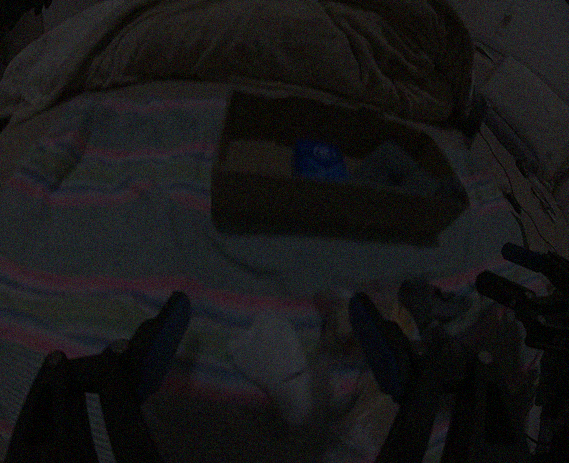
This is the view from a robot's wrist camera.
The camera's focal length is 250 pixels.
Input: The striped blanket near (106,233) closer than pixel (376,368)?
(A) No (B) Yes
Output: A
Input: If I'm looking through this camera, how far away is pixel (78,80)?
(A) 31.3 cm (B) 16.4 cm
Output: A
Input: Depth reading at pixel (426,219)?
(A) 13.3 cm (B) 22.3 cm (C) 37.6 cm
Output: B
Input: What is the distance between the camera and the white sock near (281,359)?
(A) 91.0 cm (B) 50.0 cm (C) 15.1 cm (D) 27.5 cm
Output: C
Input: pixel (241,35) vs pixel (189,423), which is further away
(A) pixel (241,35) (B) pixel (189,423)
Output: A
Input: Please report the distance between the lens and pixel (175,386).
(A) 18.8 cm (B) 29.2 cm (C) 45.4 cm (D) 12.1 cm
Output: D
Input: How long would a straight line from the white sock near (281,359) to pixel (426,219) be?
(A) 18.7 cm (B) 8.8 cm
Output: A
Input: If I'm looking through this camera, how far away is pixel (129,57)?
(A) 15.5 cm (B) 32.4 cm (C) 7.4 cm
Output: B
